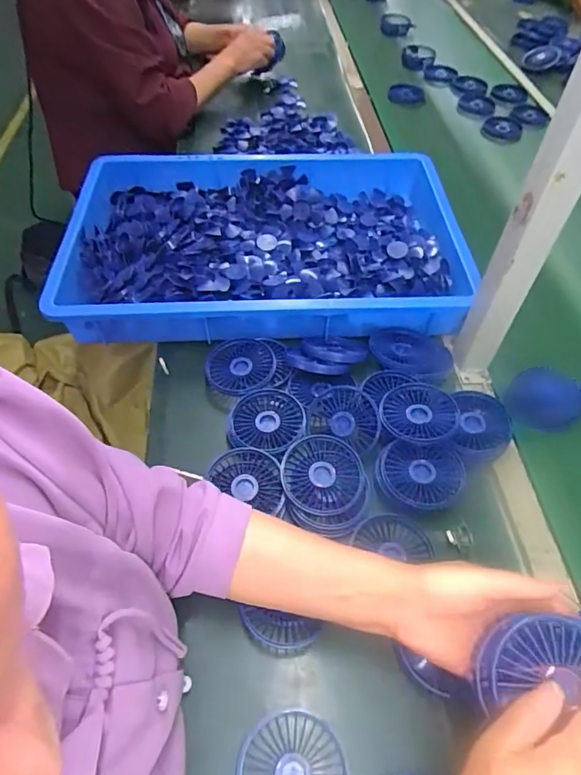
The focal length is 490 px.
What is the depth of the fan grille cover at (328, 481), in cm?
54.9
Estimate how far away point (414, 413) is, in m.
0.570
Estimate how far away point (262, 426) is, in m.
0.580
